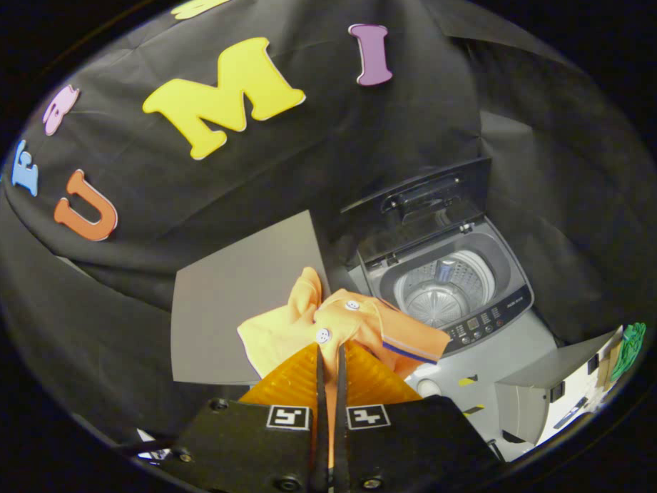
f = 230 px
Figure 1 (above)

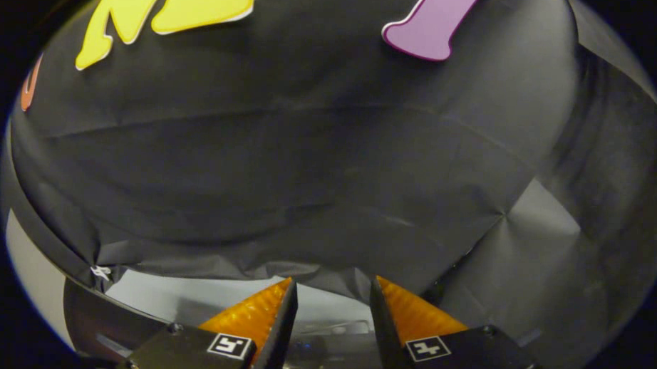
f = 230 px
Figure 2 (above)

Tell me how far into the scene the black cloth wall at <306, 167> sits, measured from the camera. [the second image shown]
0.425m.
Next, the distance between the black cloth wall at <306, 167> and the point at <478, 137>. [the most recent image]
approx 0.344m
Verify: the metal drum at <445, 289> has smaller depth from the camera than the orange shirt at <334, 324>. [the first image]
No
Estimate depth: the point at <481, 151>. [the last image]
0.385m.
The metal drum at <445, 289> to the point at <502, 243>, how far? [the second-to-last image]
Straight line: 0.218m.
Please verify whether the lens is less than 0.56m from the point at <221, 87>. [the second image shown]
Yes
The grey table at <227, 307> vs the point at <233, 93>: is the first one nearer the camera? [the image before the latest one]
Yes
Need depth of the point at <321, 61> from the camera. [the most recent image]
About 0.269m from the camera.
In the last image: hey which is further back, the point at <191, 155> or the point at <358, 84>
The point at <191, 155>, by depth.
